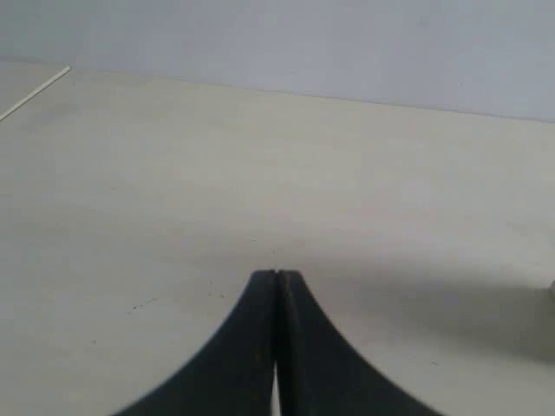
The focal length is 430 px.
Q1. How much distance separates the camera from point (498, 120)? Answer in cm.
A1. 66.3

Q2. ok so point (197, 392) and point (98, 189), which one is further away from the camera in this shot
A2. point (98, 189)

Q3. For this image, determine the depth of point (506, 88). Answer in cm.
A3. 65.9

Q4. Is point (85, 217) in front of point (95, 15), as seen from the camera?
A4. yep

Q5. Along the viewing direction, how far away is point (330, 139)? Answer in cm.
A5. 56.9

Q6. Checking: how far is point (85, 217) from point (330, 139)? Answer in cm.
A6. 31.6

